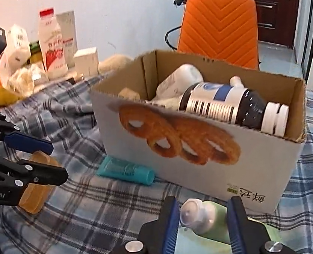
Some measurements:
Input: What's the distance from my viewpoint to the dark bottle near [231, 110] in centimeters?
Output: 16.9 cm
Input: Estimate the distance from the camera to the orange chair near [219, 28]. Give it in centimeters.
Output: 105.2 cm
Input: Checking: how far is the pale green tube near [206, 219] from my camera right now in centimeters?
Output: 11.7 cm
Input: How far into the scene is the spot at [281, 50], counting from the camera in centimeters?
Output: 335.0 cm
